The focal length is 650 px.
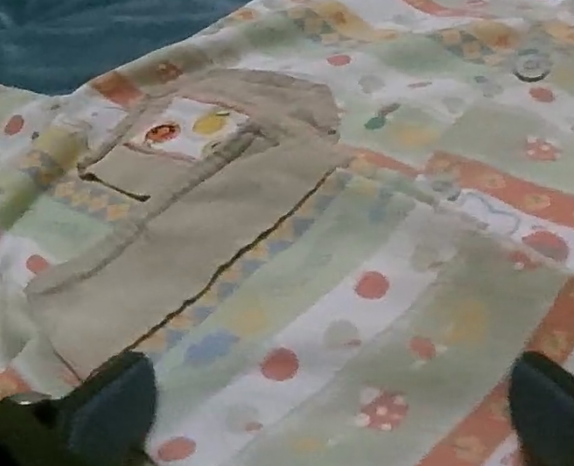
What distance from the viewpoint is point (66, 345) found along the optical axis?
0.161 m

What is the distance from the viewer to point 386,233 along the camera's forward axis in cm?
18.0

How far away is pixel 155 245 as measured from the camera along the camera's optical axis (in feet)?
0.623

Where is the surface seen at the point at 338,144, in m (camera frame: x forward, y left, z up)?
(0.213, -0.017, 0.029)

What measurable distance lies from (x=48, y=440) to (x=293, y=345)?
0.083 meters

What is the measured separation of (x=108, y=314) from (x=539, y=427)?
0.111m

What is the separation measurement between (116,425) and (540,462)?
0.298 feet

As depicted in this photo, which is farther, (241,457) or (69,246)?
(69,246)

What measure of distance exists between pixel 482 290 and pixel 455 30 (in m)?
0.129

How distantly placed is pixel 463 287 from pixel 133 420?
9.0 cm

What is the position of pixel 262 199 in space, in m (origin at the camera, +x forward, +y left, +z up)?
(0.197, 0.008, 0.010)

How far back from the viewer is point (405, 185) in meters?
0.192

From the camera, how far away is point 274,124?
22.5 centimetres

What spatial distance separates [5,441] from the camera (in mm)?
80

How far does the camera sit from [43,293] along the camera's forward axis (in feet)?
0.581

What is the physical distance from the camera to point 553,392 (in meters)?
0.106

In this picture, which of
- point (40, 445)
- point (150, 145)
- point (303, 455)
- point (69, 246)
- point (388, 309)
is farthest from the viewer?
point (150, 145)

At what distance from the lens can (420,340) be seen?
15.5 cm

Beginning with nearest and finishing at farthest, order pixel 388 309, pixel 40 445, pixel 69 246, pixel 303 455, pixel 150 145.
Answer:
pixel 40 445, pixel 303 455, pixel 388 309, pixel 69 246, pixel 150 145

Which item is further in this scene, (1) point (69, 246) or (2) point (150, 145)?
(2) point (150, 145)

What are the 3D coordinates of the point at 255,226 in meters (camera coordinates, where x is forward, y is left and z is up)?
(0.189, 0.009, 0.002)

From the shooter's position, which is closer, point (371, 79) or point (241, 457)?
point (241, 457)

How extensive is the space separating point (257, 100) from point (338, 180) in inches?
2.23
